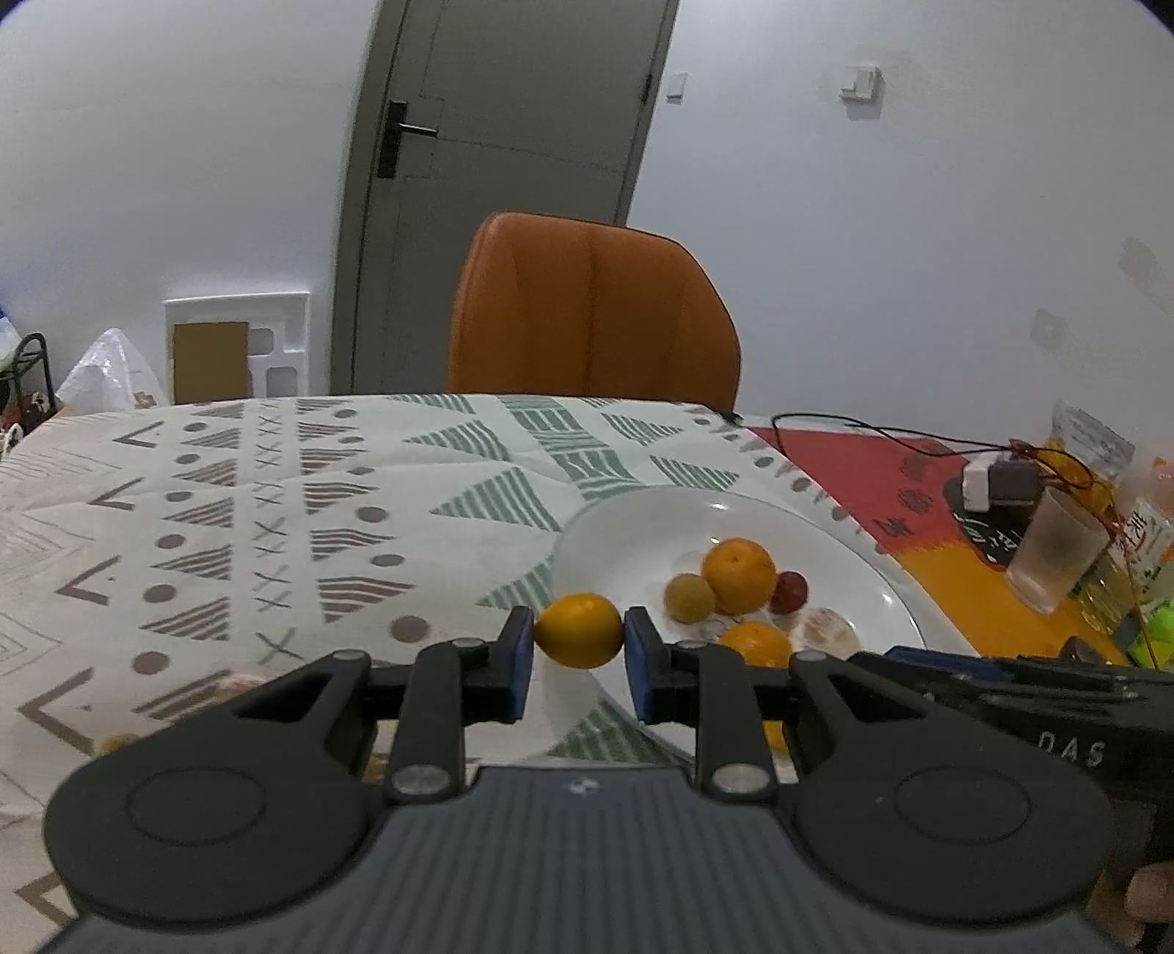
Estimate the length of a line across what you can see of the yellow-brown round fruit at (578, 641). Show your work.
True size ≈ 1.9 cm
Edges: (578, 594), (578, 668)
Size in the image = 668 - 594 = 74 px
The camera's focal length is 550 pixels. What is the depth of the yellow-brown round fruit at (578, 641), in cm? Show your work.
Depth = focal length · true size / size in the image = 550 · 1.9 / 74 = 14.1 cm
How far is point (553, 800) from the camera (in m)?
0.056
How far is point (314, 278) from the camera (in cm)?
135.2
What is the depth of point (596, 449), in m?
0.425
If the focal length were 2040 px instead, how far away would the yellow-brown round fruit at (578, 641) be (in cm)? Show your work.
Depth = focal length · true size / size in the image = 2040 · 1.9 / 74 = 52.4 cm
